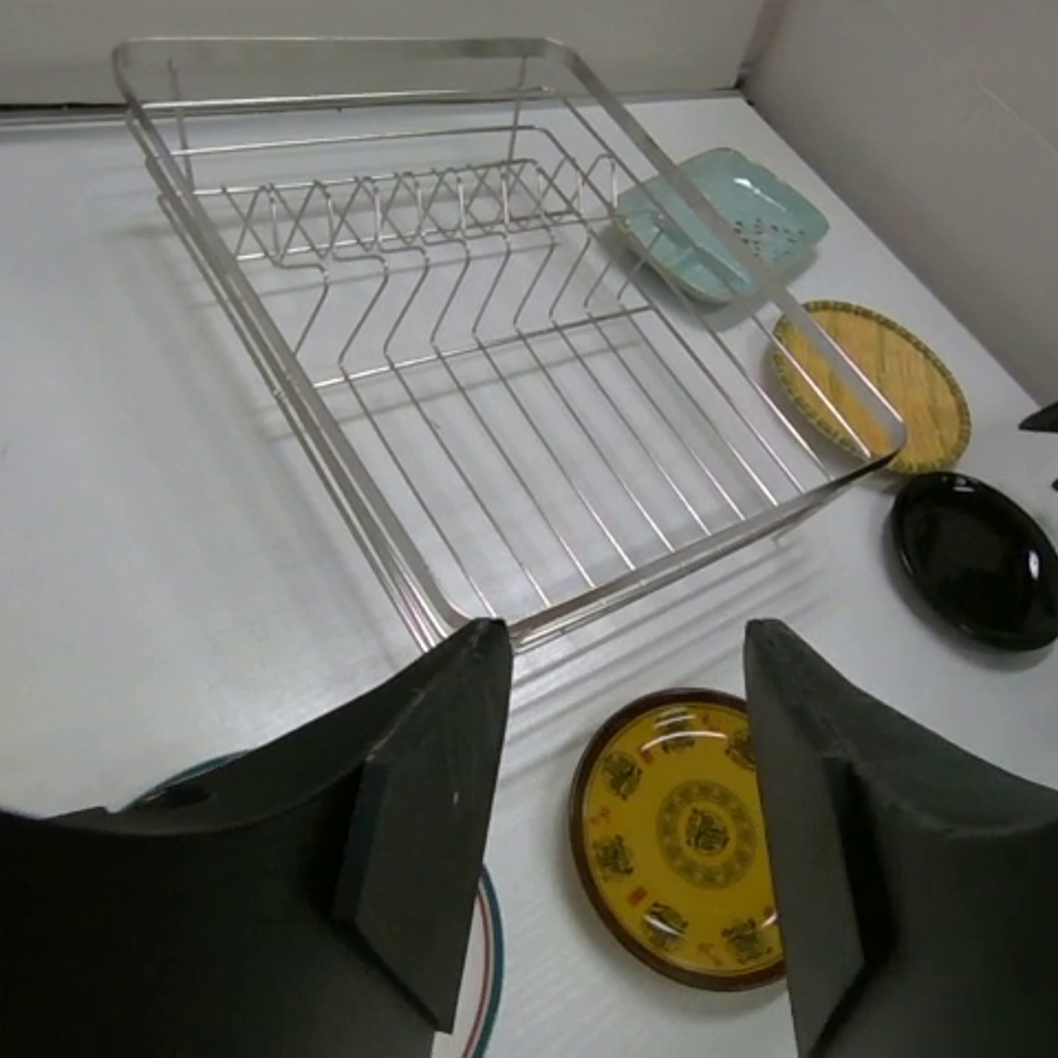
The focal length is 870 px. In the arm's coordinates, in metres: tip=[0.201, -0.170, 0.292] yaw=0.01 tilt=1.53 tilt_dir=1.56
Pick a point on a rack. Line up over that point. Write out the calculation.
Rack: pixel (541, 435)
Spot straight below the gripper: (415, 956)
Offset right in the picture ~ 0.032 m
Offset up in the picture ~ 0.310 m
Picture right, in the arm's axes = (cos(yaw), sin(yaw)) = (cos(0.01), sin(0.01)) = (1.000, 0.010)
Picture up, in the arm's axes = (-sin(yaw), cos(yaw)) = (-0.010, 1.000)
Move = offset right * picture right + offset up * picture up = 0.032 * (1.000, 0.010) + 0.310 * (-0.010, 1.000) = (0.029, 0.310) m
Goal = tip + move = (0.201, -0.170) + (0.029, 0.310) = (0.230, 0.140) m
Distance to move = sqrt(0.029**2 + 0.310**2) = 0.311 m
Lined up before moving (within 0.02 m)? 0.311 >= 0.02, so no
